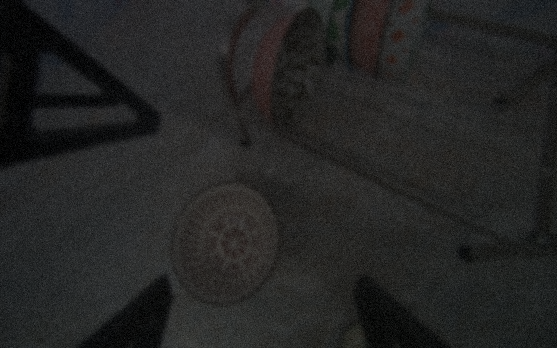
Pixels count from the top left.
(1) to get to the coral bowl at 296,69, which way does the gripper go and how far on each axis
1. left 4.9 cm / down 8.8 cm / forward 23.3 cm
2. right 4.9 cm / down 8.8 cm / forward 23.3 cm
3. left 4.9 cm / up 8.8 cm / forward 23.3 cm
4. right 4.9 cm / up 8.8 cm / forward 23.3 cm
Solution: 4
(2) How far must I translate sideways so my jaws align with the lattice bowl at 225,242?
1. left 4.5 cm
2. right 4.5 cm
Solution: 1
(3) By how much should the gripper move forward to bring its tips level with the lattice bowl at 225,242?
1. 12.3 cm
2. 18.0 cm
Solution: 1
